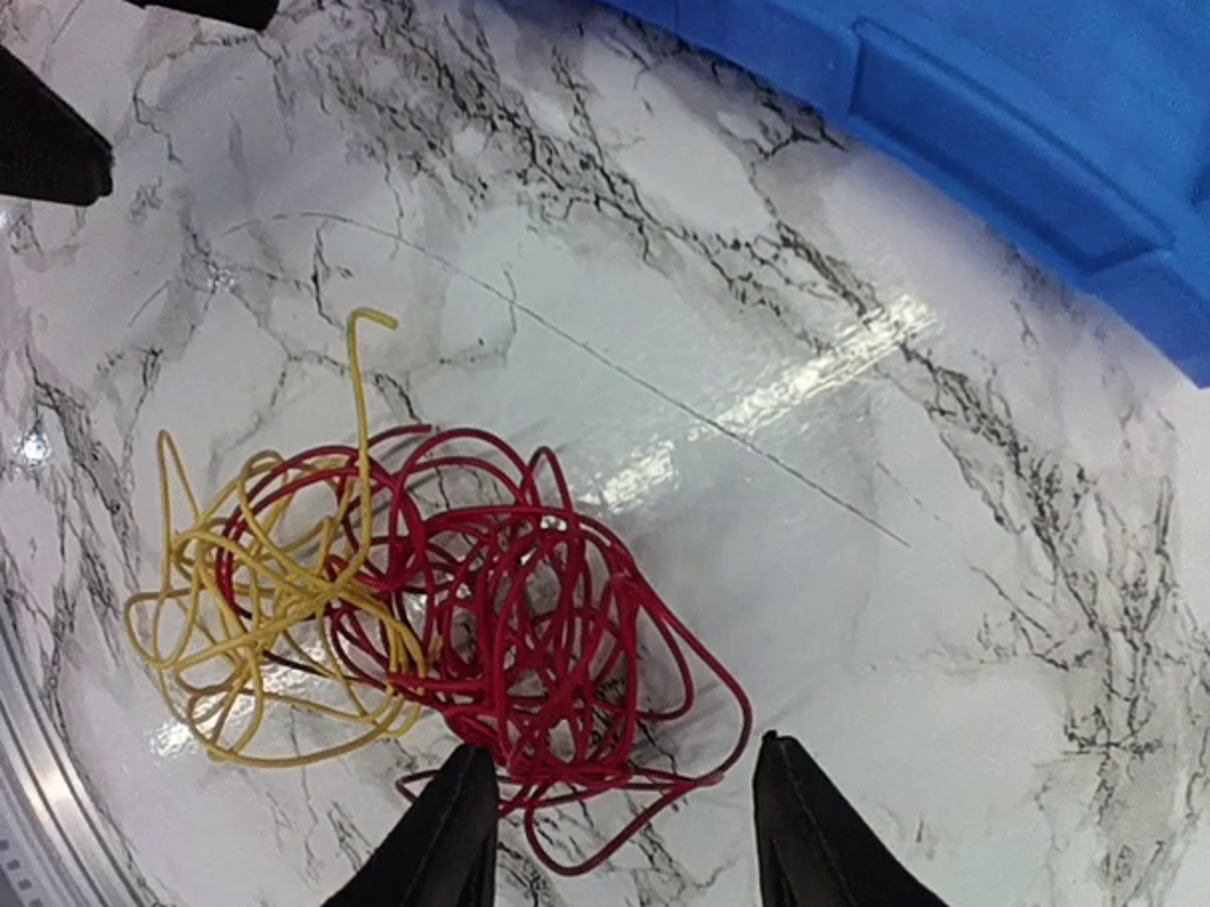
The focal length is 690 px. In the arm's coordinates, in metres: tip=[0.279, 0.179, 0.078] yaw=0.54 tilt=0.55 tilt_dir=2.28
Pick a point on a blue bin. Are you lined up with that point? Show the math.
Blue bin: pixel (1083, 94)
Going straight down, the gripper lands at: (655, 666)
Error right in the picture ≈ 0.128 m
Error up in the picture ≈ 0.149 m
Picture right, in the arm's axes = (cos(yaw), sin(yaw)) = (cos(0.54), sin(0.54)) = (0.858, 0.514)
Picture up, in the arm's axes = (-sin(yaw), cos(yaw)) = (-0.514, 0.858)
Move = error right × picture right + error up × picture up = 0.128 × (0.858, 0.514) + 0.149 × (-0.514, 0.858) = (0.033, 0.194) m
Goal = tip + move = (0.279, 0.179) + (0.033, 0.194) = (0.312, 0.373) m
Length of the move = √(0.033² + 0.194²) = 0.197 m
Lined up (within 0.02 m)? 0.197 ≥ 0.02, so no
